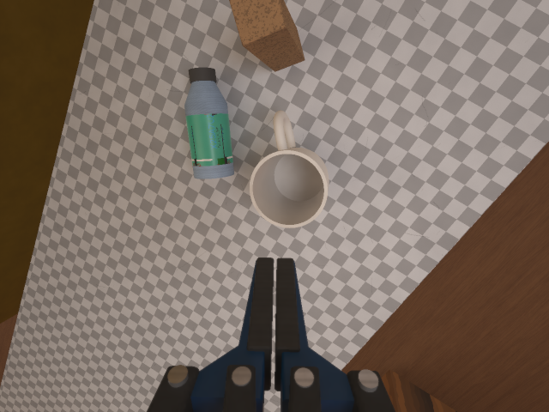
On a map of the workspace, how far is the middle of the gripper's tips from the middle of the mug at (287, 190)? 1.0 inches
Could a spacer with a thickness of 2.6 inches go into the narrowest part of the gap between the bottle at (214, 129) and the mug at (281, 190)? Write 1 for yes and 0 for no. 0
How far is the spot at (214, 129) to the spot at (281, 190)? 4.3 inches
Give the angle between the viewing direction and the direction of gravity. 20°
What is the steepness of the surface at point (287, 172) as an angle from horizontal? 0°
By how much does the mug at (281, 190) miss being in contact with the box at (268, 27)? 1.9 inches
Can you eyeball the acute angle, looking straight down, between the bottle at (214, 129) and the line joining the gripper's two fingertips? 85°
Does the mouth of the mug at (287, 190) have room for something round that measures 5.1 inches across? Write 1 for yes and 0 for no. 0
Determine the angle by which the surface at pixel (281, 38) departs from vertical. 0°
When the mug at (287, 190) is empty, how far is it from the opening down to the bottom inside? 3.1 inches
